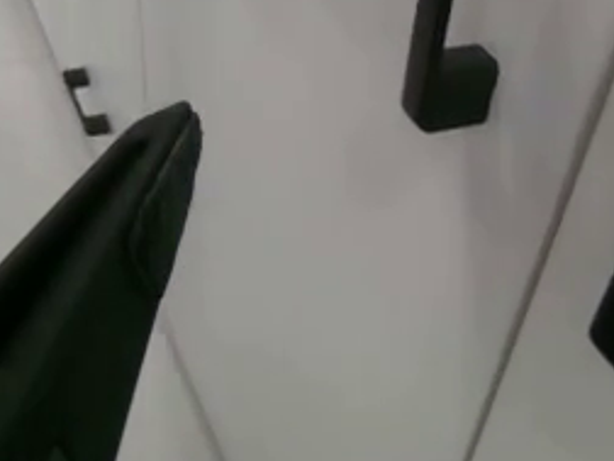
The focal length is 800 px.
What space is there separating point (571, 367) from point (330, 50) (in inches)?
5.65

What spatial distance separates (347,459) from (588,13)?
273 mm

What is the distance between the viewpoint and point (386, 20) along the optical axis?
238 millimetres

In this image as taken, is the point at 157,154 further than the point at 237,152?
No

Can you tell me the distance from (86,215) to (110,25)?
2.012ft

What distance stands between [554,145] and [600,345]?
5.3cm

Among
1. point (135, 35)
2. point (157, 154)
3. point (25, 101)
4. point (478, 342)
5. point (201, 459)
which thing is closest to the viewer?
point (157, 154)

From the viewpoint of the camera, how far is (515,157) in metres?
0.200

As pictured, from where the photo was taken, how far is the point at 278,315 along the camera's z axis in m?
0.437

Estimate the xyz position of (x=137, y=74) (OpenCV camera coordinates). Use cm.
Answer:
(-12.9, -12.2, 63.4)

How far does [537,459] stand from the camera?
23.1 cm

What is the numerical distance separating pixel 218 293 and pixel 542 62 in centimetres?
42.4

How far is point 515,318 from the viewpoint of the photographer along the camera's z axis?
0.222 m

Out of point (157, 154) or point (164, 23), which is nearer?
point (157, 154)

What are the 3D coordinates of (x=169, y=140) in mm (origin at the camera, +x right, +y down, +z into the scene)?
(-19, -13, 117)

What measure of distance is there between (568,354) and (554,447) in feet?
0.108

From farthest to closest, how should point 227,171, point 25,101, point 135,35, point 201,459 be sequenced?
point 25,101 → point 201,459 → point 135,35 → point 227,171

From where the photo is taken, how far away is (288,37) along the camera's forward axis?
0.320m

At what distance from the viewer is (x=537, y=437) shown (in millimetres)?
228

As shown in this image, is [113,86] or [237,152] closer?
[237,152]

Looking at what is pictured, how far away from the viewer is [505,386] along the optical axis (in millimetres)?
237

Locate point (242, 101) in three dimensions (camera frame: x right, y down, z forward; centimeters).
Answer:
(-3.2, -6.6, 40.8)

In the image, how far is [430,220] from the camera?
9.85 inches
